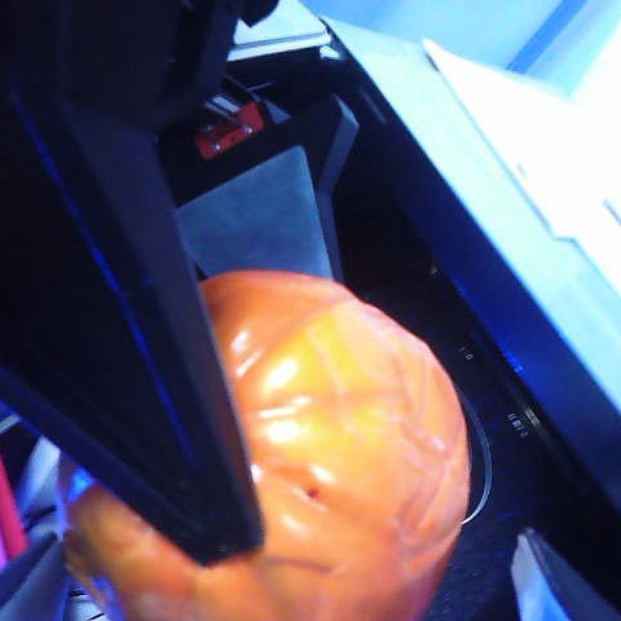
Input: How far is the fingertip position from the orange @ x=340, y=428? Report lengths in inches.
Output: 0.9 in
